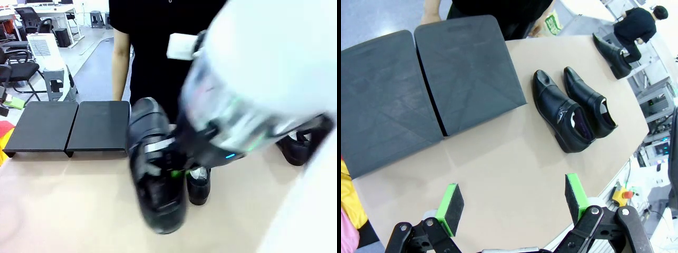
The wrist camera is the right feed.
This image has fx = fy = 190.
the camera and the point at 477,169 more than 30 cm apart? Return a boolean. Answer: true
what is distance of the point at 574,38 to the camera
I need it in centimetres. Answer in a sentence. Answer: The estimated depth of the point at 574,38 from the camera is 76.1 cm.
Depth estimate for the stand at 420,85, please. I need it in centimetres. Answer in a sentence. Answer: The z-distance from the camera to the stand at 420,85 is 34.3 cm.
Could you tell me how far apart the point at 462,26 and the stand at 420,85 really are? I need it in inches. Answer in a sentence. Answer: The distance of the point at 462,26 from the stand at 420,85 is about 6.7 in.
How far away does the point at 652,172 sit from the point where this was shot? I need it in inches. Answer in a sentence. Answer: Seen from the camera, the point at 652,172 lies at a depth of 28.2 in.
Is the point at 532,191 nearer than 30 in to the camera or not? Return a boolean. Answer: true
